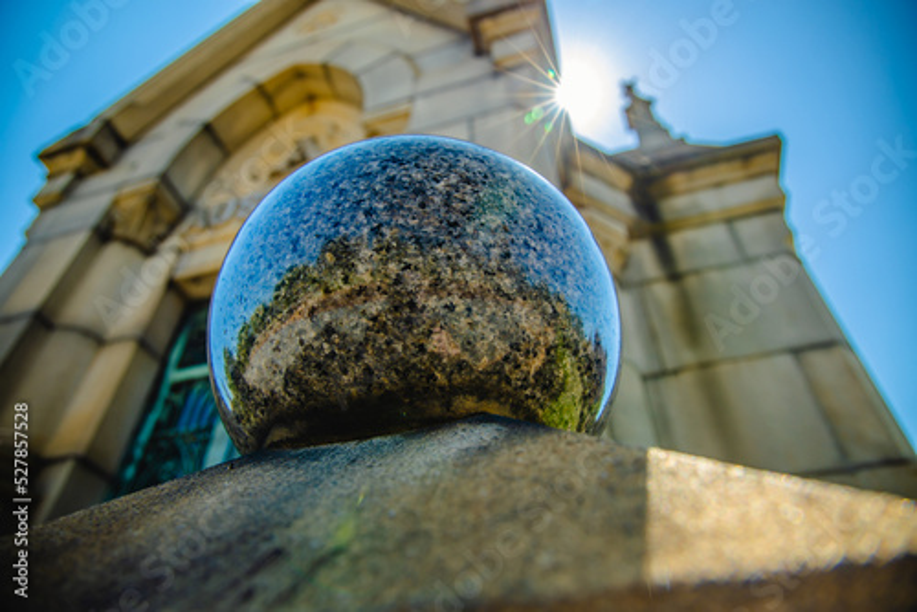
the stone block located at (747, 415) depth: 210 cm.
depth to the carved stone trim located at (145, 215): 300 cm.
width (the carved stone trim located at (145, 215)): 37 cm.
